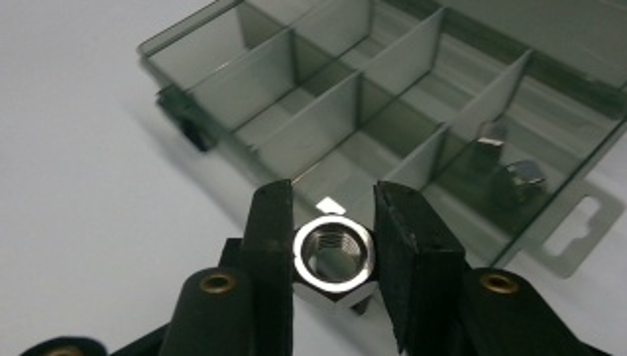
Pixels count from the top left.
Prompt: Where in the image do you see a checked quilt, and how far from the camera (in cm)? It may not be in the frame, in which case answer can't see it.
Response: can't see it

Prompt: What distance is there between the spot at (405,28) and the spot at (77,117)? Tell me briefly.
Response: I'd say 20.4 cm.

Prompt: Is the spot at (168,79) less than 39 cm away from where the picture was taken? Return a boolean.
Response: true

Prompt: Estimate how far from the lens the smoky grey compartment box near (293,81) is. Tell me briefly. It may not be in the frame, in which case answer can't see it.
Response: I'd say 24.6 cm.

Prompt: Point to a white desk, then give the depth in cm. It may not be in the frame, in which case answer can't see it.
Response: (28,181), 22.7 cm

